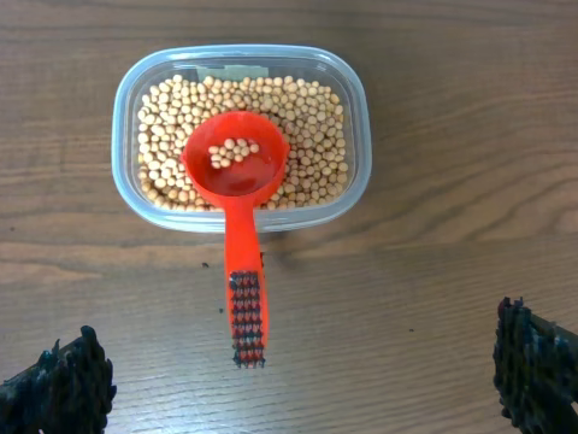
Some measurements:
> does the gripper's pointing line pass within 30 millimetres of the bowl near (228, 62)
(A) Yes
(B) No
(B) No
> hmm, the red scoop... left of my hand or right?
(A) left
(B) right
(A) left
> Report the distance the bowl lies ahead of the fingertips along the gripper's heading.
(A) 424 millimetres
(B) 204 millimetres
(B) 204 millimetres
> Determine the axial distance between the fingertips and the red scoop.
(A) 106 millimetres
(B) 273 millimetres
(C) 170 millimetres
(C) 170 millimetres
